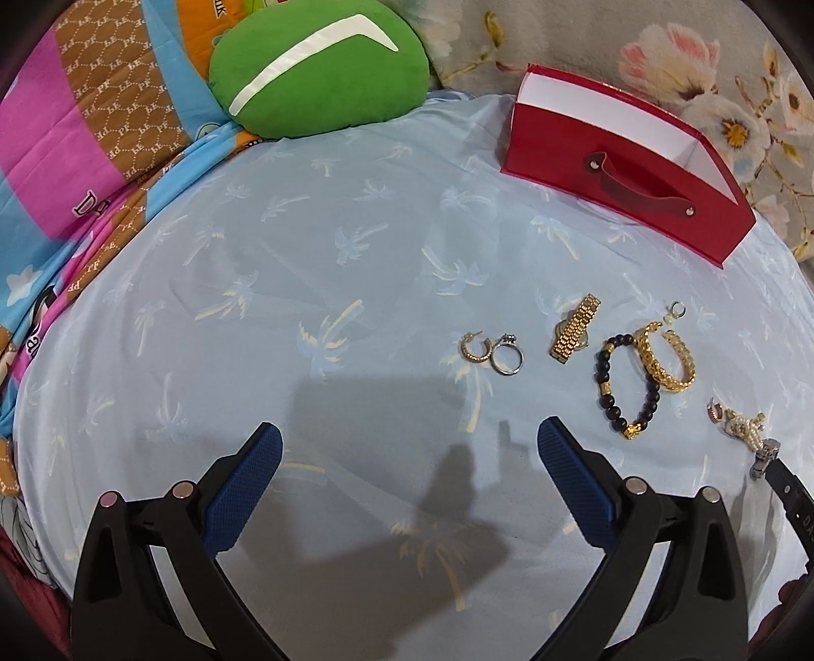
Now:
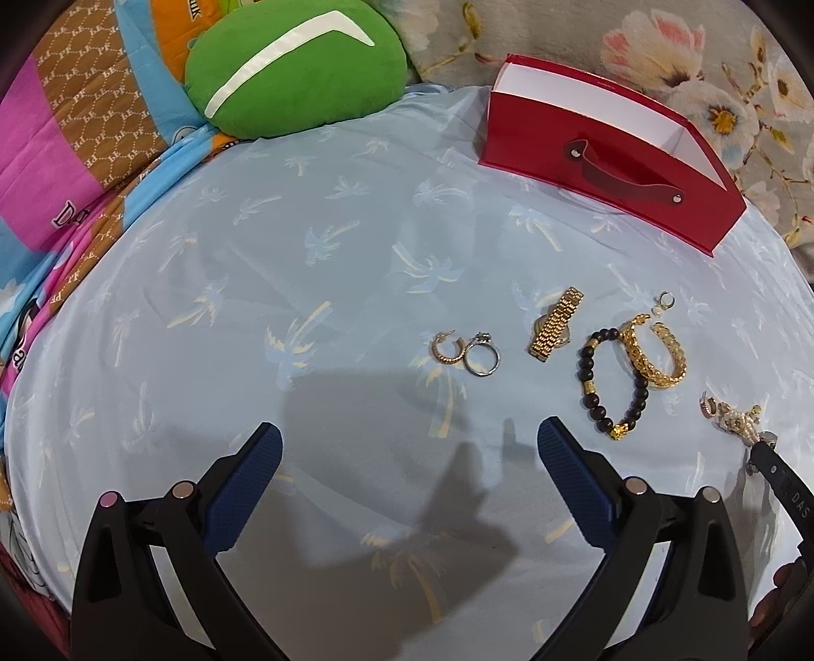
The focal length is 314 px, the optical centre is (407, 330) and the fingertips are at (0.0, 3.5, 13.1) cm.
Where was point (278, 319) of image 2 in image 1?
[309, 315]
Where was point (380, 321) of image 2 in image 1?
[411, 320]
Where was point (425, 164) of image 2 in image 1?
[449, 170]
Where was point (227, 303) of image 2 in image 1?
[257, 298]
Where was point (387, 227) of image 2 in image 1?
[415, 230]
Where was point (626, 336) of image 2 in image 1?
[640, 342]
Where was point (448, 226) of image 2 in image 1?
[474, 231]
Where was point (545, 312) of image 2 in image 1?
[565, 317]
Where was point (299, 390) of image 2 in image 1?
[330, 384]
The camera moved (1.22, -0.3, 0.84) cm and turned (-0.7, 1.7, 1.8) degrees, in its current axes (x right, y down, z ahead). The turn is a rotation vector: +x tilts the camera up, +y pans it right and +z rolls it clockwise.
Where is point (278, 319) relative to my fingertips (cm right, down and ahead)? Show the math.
In image 1: (309, 315)
Lens distortion: too large to triangulate
Estimated depth ≈ 18.3 cm
Right of the camera ≈ -8.0 cm
Down from the camera ≈ -0.7 cm
Offset = (right, down, depth) − fingertips = (-8.0, -0.7, 18.3) − (0.0, 3.5, 13.1) = (-8.0, -4.2, 5.2) cm
Between the fingers? no
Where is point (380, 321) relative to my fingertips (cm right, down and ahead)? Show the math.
In image 1: (411, 320)
Lens distortion: small
Without the rotation = (411, 320) rotated by (0.7, -1.7, -1.8) degrees = (401, 316)
Disparity in x = 401 − 380 = 21 px
Pixels from centre = 401 − 407 = -6 px
Depth = (focal length × move right − pixels from centre × move ahead) ÷ disparity = (314 × 1.22 − (-6) × 0.84) ÷ 21 = (383.08 − (-5.04)) ÷ 21 = 388.12 ÷ 21 = 18.5 cm
Right of the camera = (x − centre x) × depth ÷ focal length = (380 − 407) × 18.5 ÷ 314 = -1.6 cm
Down from the camera = (y − centre y) × depth ÷ focal length = (321 − 330) × 18.5 ÷ 314 = -0.5 cm
Offset = (right, down, depth) − fingertips = (-1.6, -0.5, 18.5) − (0.0, 3.5, 13.1) = (-1.6, -4.0, 5.4) cm
Between the fingers? no
